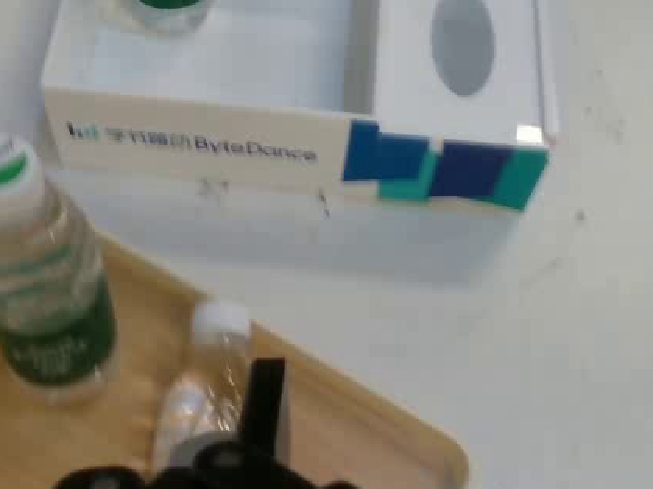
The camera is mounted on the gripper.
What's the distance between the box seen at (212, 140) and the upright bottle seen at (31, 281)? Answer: 18.4 cm.
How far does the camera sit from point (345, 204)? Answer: 60.3 cm.
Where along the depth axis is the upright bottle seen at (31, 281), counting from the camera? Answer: 41.2 cm.
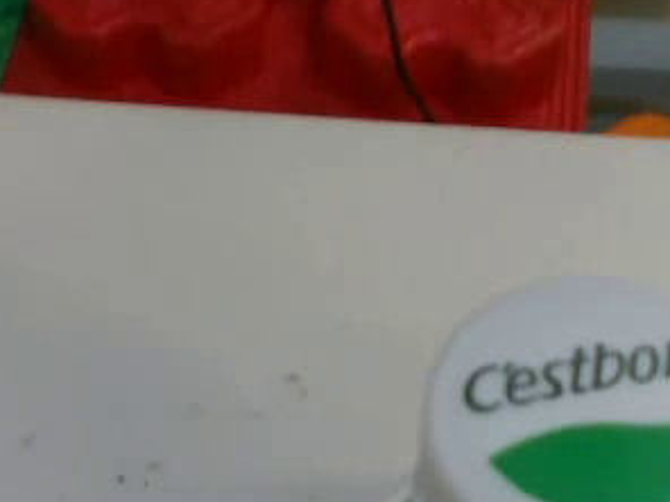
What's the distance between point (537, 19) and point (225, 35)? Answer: 15.2 cm.
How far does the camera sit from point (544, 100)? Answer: 68.5 cm.
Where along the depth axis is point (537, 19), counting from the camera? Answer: 68.0 cm.
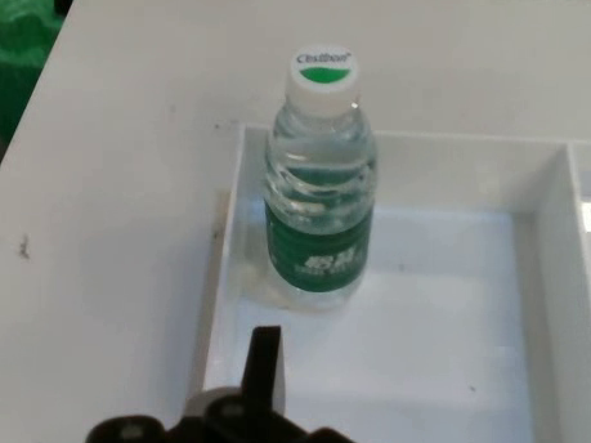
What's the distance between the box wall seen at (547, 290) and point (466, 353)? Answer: 6.4 cm.
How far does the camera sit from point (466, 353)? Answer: 46.6 cm.
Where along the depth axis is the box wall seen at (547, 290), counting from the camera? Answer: 47.6 cm.
